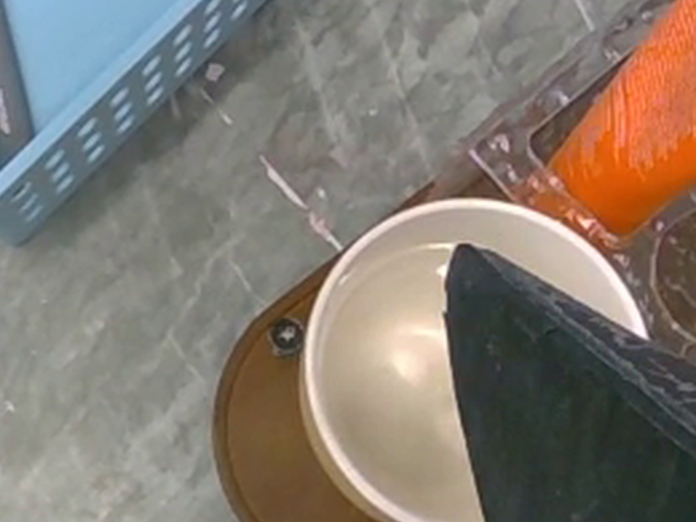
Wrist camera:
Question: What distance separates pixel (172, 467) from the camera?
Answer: It's roughly 16 inches from the lens.

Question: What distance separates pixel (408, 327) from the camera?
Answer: It's roughly 12 inches from the lens.

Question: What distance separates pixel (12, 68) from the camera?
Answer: It's roughly 16 inches from the lens.

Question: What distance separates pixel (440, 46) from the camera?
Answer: It's roughly 17 inches from the lens.

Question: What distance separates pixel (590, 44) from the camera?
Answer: It's roughly 13 inches from the lens.

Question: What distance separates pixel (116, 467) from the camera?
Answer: It's roughly 16 inches from the lens.

